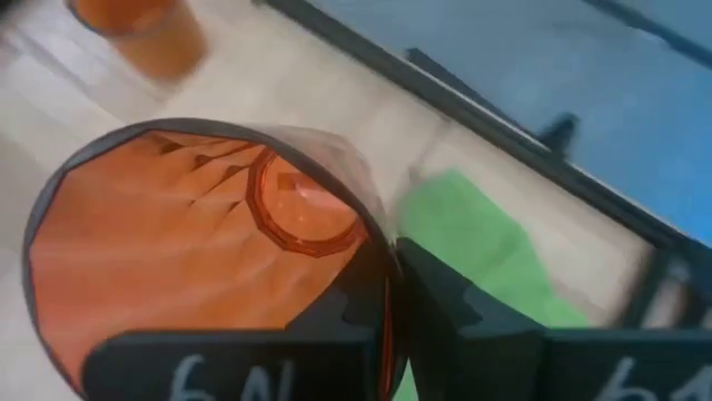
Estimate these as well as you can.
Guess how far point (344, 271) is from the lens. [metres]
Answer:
0.084 metres
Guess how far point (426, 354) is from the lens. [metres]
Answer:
0.074 metres
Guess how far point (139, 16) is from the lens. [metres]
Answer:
0.428 metres
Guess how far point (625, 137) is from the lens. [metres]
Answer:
0.471 metres
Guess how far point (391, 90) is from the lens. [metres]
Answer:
0.306 metres
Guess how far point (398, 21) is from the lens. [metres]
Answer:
0.498 metres
